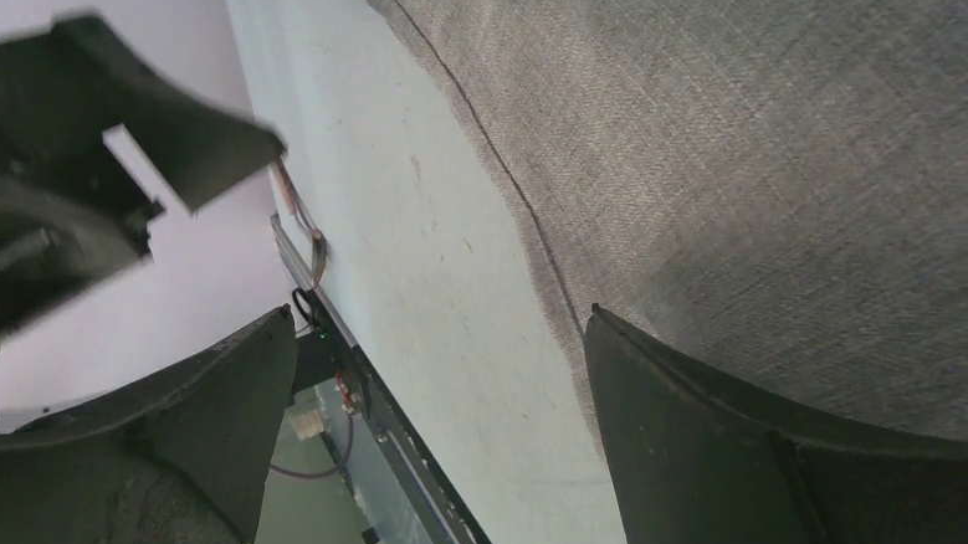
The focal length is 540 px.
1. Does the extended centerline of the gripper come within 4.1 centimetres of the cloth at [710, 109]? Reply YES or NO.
NO
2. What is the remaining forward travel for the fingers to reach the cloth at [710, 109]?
Still 2.4 centimetres.
